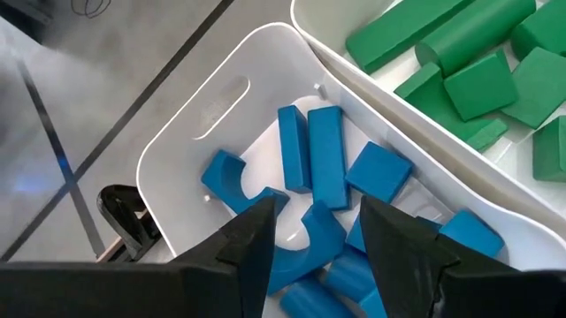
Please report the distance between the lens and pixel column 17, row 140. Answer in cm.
203.9 cm.
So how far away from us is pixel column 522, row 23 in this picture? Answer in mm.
171 mm.
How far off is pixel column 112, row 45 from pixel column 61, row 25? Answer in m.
0.717 m.
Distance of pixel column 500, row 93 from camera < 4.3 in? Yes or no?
No.
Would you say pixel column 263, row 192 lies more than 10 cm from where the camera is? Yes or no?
Yes.
